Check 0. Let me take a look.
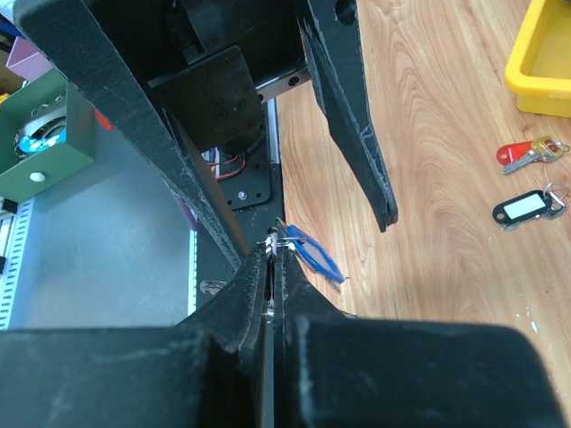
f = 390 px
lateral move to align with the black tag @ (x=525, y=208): right by 23.5 cm
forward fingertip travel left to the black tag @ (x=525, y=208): 14.1 cm
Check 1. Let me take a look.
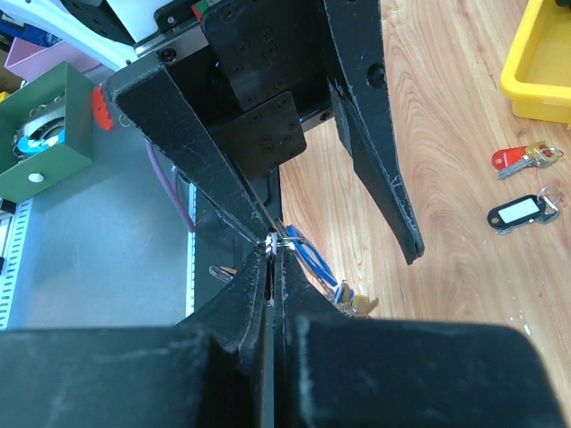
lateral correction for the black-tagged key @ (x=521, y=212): right
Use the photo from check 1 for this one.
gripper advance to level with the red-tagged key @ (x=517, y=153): 19.7 cm
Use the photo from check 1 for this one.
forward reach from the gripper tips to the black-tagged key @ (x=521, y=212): 14.1 cm
